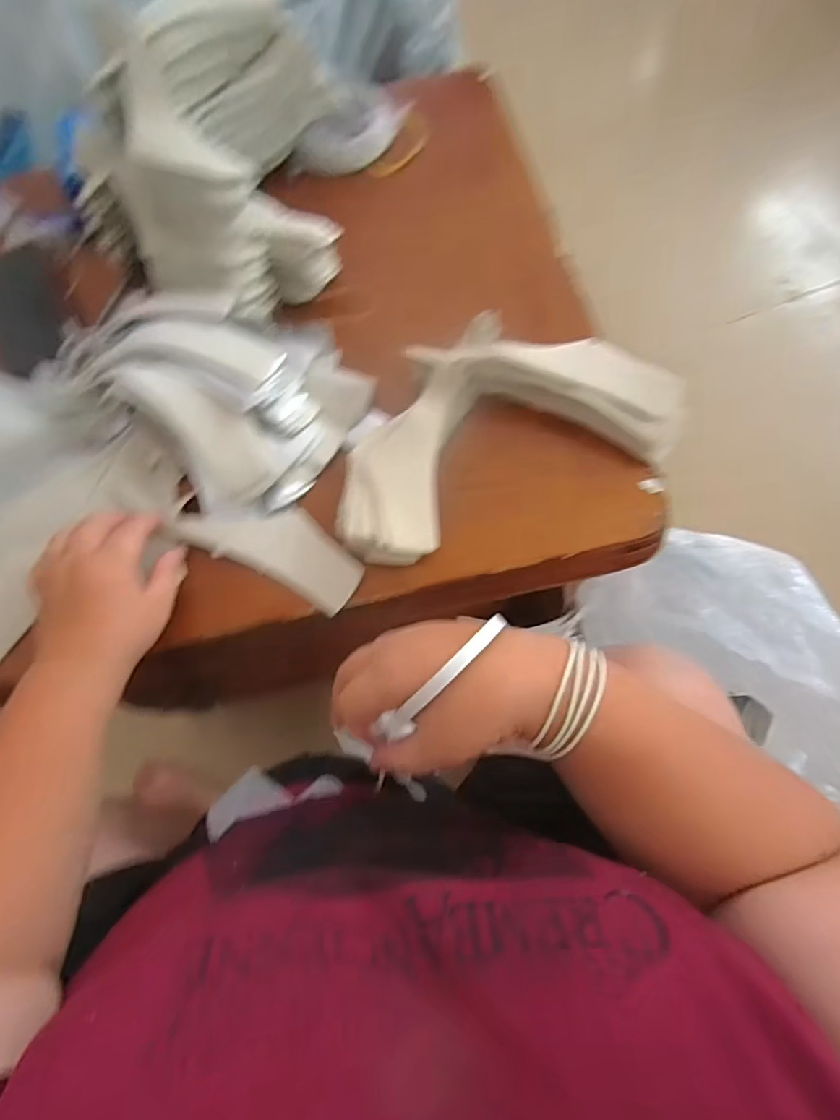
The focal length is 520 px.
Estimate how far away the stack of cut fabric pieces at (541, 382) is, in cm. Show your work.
Opposite edges: (336, 519), (682, 384)
Actual size: about 31.2 cm
Size in the image = sqrt((682 - 336)^2 + (519 - 384)^2) = 371 px
Depth = focal length * actual size / size in the image = 520 * 31.2 / 371 = 43.7 cm
